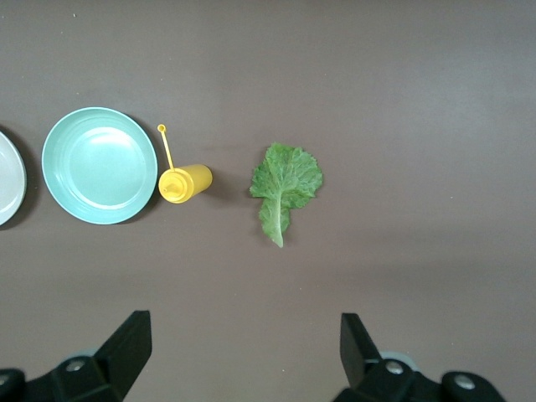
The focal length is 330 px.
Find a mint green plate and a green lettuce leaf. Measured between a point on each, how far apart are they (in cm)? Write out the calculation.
Mint green plate: at (99, 157), depth ≈ 56.6 cm
Green lettuce leaf: at (287, 179), depth ≈ 55.2 cm
Gap in the image plane ≈ 33.3 cm
Depth gap = 56.6 − 55.2 = 1.4 cm
Straight-line distance = √(gap in the image plane² + depth gap²) = √(33.3² + 1.4²) = 33.3 cm
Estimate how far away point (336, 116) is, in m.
0.553
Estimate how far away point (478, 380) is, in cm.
9.4
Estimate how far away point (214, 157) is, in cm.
56.8
